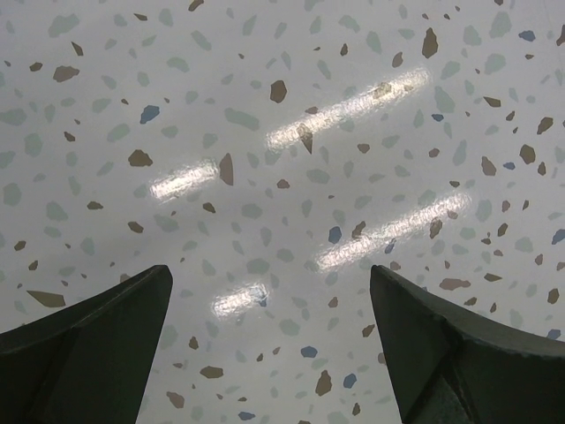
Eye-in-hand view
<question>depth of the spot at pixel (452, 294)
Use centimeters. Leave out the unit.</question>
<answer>33.1</answer>
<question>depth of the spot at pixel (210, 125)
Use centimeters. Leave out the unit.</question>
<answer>29.3</answer>
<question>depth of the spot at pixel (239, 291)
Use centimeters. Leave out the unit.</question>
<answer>31.2</answer>
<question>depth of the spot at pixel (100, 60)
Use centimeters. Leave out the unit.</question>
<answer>27.9</answer>
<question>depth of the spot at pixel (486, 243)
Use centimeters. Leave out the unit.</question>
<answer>32.8</answer>
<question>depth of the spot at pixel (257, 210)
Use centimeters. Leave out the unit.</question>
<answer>30.5</answer>
